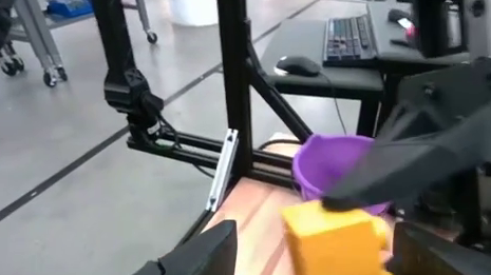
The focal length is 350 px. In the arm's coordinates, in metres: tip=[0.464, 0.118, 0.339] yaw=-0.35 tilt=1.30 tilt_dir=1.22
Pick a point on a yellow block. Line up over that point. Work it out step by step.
Yellow block: at (337, 239)
Going straight down, the gripper lands at: (317, 234)
Gap right in the picture ≈ 0.002 m
Gap up in the picture ≈ -0.017 m
Picture right, in the arm's axes = (cos(yaw), sin(yaw)) = (cos(-0.35), sin(-0.35)) = (0.939, -0.343)
Picture up, in the arm's axes = (-sin(yaw), cos(yaw)) = (0.343, 0.939)
Move = gap right × picture right + gap up × picture up = 0.002 × (0.939, -0.343) + (-0.017) × (0.343, 0.939) = (-0.004, -0.017) m
Goal = tip + move = (0.464, 0.118) + (-0.004, -0.017) = (0.460, 0.101) m
Distance to move = √((-0.004)² + (-0.017)²) = 0.017 m
Lined up before the move (within 0.02 m)? 0.017 < 0.02, so yes
